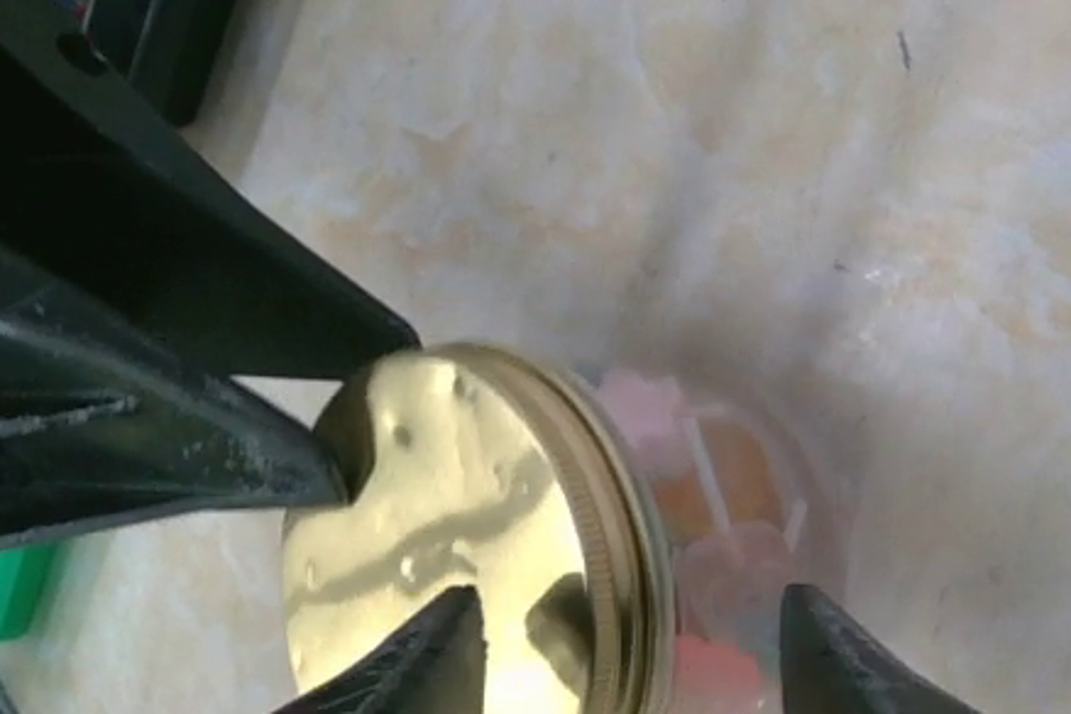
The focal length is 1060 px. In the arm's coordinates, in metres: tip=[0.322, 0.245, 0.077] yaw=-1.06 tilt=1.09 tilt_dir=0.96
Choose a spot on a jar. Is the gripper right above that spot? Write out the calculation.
Jar: at (597, 492)
Where the gripper would land: (633, 607)
Error right in the image ≈ -0.005 m
Error up in the image ≈ 0.016 m
Image right, in the arm's axes = (cos(yaw), sin(yaw)) = (cos(-1.06), sin(-1.06)) = (0.489, -0.872)
Image up, in the arm's axes = (-sin(yaw), cos(yaw)) = (0.872, 0.489)
Move = error right · image right + error up · image up = -0.005 · (0.489, -0.872) + 0.016 · (0.872, 0.489) = (0.012, 0.012) m
Goal = tip + move = (0.322, 0.245) + (0.012, 0.012) = (0.334, 0.257) m
Length of the move = √(0.012² + 0.012²) = 0.017 m
Lined up (within 0.02 m)? 0.017 < 0.02, so yes
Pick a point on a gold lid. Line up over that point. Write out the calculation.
Gold lid: at (490, 490)
Where the gripper would land: (633, 607)
Error right in the image ≈ -0.022 m
Error up in the image ≈ 0.017 m
Image right, in the arm's axes = (cos(yaw), sin(yaw)) = (cos(-1.06), sin(-1.06)) = (0.489, -0.872)
Image up, in the arm's axes = (-sin(yaw), cos(yaw)) = (0.872, 0.489)
Move = error right · image right + error up · image up = -0.022 · (0.489, -0.872) + 0.017 · (0.872, 0.489) = (0.004, 0.027) m
Goal = tip + move = (0.322, 0.245) + (0.004, 0.027) = (0.326, 0.272) m
Length of the move = √(0.004² + 0.027²) = 0.027 m
Lined up already (within 0.02 m)? 0.027 ≥ 0.02, so no
